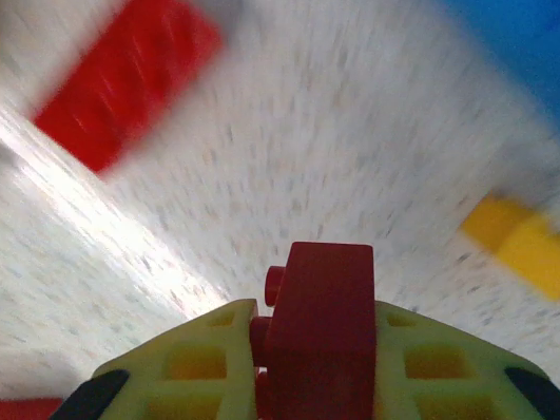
Question: On a slide of this picture viewed from its reverse side, which way from the small red lego at <321, 309> is the yellow brick at <526, 241>, right or left?
Answer: left

Question: In pixel coordinates where y counts downward from the top row, which of the yellow brick at <526, 241> or the red brick at <128, 71> has the larger y value?
Answer: the yellow brick

Question: Which direction, left or right as seen in the image, should the yellow brick at <526, 241> be nudged to get it closer to the red brick at <128, 71>?
Answer: left

Question: Putting the red brick at <128, 71> and the small red lego at <321, 309> in a lunchbox without changing their sideways order in the image, on which side does the red brick at <128, 71> end up: left or right?
Answer: left

